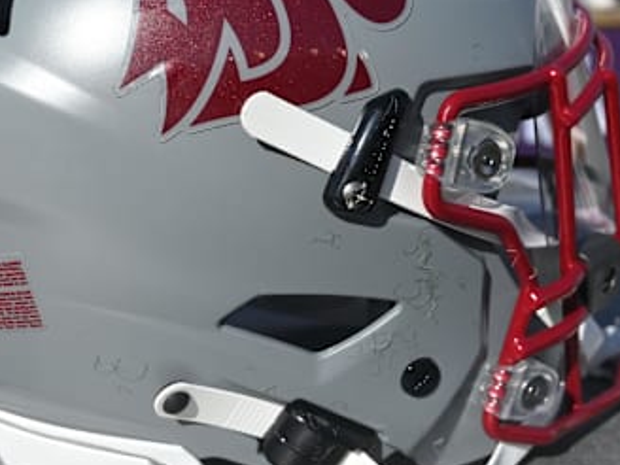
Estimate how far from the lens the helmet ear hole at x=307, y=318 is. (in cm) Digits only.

71.3

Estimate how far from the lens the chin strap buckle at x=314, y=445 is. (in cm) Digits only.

67.0

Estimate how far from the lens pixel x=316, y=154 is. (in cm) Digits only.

65.1

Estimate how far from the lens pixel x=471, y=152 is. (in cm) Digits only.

66.9

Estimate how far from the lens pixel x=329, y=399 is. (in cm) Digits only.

68.4

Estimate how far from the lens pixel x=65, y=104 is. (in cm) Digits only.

64.2

